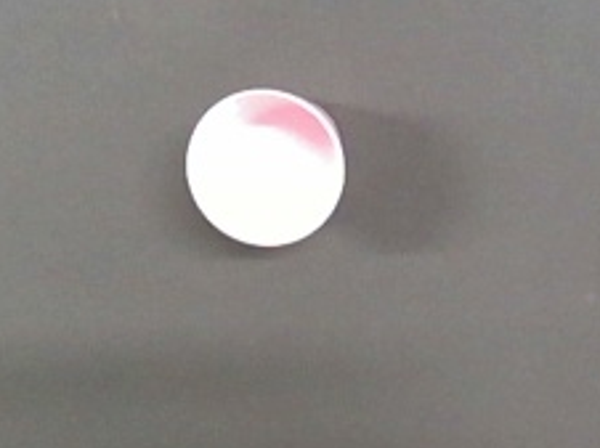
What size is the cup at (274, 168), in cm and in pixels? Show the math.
True size ≈ 8.4 cm
Opposite edges: (184, 168), (343, 168)
Size in pixels = 343 − 184 = 159 px
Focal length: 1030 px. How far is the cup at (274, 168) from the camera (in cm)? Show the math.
Distance from the camera = focal length × true size ÷ size in pixels = 1030 × 8.4 ÷ 159 = 54.4 cm
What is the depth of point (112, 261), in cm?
60.3
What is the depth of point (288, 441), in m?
0.62
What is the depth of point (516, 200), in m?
0.58
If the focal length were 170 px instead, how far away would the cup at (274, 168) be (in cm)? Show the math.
Distance from the camera = focal length × true size ÷ size in pixels = 170 × 8.4 ÷ 159 = 9.0 cm
